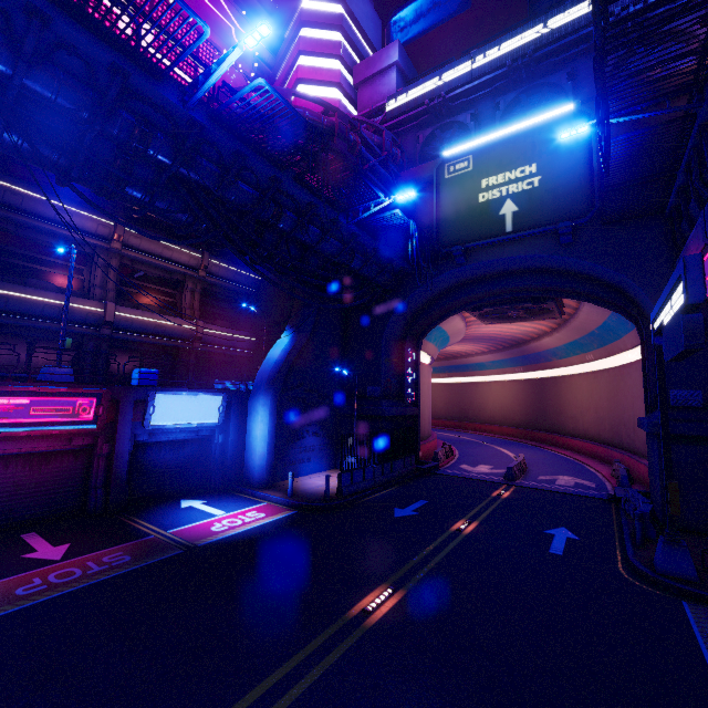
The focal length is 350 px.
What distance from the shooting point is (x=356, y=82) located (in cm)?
2805

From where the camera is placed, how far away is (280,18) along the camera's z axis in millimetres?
29469

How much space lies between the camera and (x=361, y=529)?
12711 mm

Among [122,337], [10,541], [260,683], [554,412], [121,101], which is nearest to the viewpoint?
[260,683]

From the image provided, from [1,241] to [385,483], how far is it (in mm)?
21547

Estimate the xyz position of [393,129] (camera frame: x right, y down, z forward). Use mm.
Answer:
(2914, -16621, 26266)

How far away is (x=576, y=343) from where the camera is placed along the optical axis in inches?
1266

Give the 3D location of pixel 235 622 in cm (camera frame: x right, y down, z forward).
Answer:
(-246, 555, 732)

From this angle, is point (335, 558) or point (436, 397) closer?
point (335, 558)

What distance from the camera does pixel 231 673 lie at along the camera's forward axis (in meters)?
5.99

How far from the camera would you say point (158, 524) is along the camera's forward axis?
12.5m

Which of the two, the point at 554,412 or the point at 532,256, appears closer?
the point at 532,256

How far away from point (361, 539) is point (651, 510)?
1032cm

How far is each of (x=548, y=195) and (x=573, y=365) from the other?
935 inches

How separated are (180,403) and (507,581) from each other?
1393 cm

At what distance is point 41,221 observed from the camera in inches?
652

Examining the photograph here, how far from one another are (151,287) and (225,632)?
19.8 metres

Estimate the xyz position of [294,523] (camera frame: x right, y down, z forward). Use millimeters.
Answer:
(-2183, 6262, 13055)

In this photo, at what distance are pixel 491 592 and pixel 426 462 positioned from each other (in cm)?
1578

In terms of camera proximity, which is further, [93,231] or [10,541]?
[93,231]

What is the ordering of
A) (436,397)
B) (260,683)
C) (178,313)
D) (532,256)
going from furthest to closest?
1. (436,397)
2. (178,313)
3. (532,256)
4. (260,683)

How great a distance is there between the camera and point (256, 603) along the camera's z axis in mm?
8000

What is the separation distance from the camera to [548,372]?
41219mm
